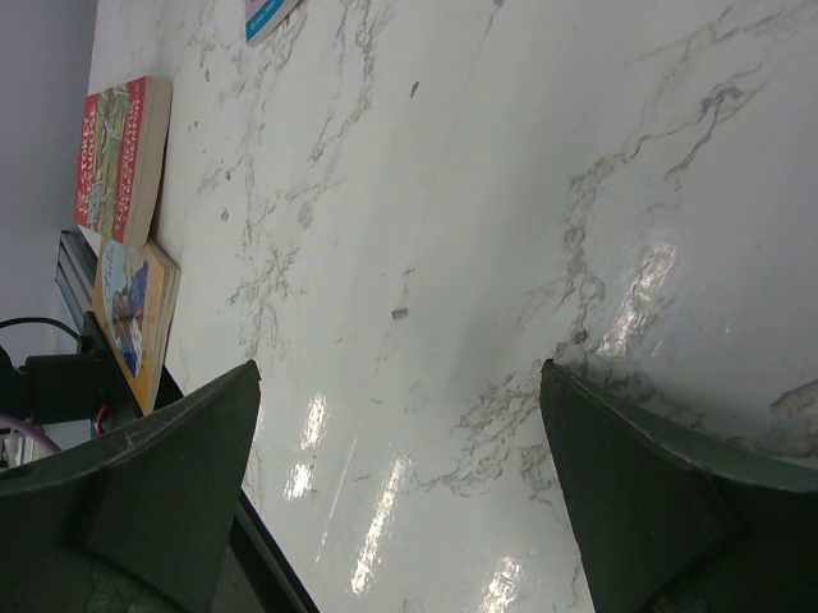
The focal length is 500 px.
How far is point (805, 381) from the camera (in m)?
0.109
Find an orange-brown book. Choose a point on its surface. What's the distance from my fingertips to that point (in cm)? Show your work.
Where the fingertips would meet: at (400, 377), depth ≈ 14.9 cm
Orange-brown book: at (125, 118), depth ≈ 40.8 cm
Forward = object depth − fingertip depth = 40.8 − 14.9 = 25.9 cm
Right of the fingertips ≈ -22.9 cm
Down from the fingertips ≈ -17.7 cm
Distance = √(forward² + right² + down²) = √(25.9² + (-22.9)² + (-17.7)²) = 38.8 cm
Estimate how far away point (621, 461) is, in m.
0.095
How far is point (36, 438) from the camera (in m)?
0.416
